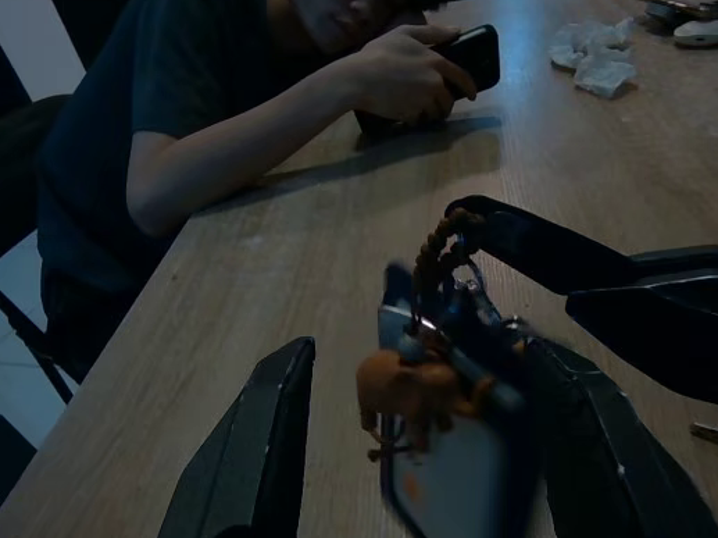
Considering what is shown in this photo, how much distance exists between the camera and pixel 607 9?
863 mm

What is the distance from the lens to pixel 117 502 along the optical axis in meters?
0.32

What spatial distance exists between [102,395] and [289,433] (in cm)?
37.0

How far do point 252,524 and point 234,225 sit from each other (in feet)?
1.68

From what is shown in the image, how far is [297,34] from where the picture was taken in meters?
0.76

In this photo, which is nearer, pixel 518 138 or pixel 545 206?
pixel 545 206

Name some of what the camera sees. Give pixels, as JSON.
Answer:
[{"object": "hanging card case", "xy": [450, 480]}]

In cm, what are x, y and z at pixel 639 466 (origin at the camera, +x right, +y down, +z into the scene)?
(3.7, 2.6, 6.9)

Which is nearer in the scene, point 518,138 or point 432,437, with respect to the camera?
point 432,437

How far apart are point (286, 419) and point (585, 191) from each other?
0.46 metres

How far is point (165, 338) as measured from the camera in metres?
0.44

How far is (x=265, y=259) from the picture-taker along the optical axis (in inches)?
19.59

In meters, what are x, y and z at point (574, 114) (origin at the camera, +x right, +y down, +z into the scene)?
(0.237, -0.170, 0.602)

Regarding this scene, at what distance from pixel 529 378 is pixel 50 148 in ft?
2.97

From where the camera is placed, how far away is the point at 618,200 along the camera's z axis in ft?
1.51

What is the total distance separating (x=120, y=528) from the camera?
1.003 feet

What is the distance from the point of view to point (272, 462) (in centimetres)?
7.1

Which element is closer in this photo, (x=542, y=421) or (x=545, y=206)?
(x=542, y=421)
